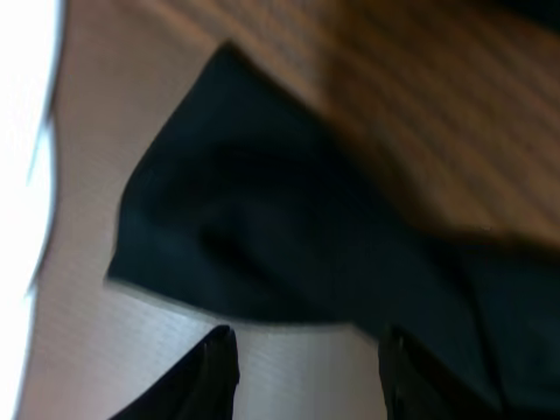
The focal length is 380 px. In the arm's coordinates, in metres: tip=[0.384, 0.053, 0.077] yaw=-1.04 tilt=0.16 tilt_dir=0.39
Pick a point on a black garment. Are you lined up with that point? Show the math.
Black garment: pixel (263, 237)
Going straight down, the gripper lands at: (302, 229)
Gap right in the image ≈ -0.019 m
Gap up in the image ≈ -0.004 m
Image right, in the arm's axes = (cos(yaw), sin(yaw)) = (cos(-1.04), sin(-1.04)) = (0.506, -0.862)
Image up, in the arm's axes = (-sin(yaw), cos(yaw)) = (0.862, 0.506)
Move = gap right × image right + gap up × image up = -0.019 × (0.506, -0.862) + (-0.004) × (0.862, 0.506) = (-0.013, 0.014) m
Target = tip + move = (0.384, 0.053) + (-0.013, 0.014) = (0.371, 0.067) m
Length of the move = √((-0.013)² + 0.014²) = 0.019 m
Lined up (within 0.02 m)? 0.019 < 0.02, so yes
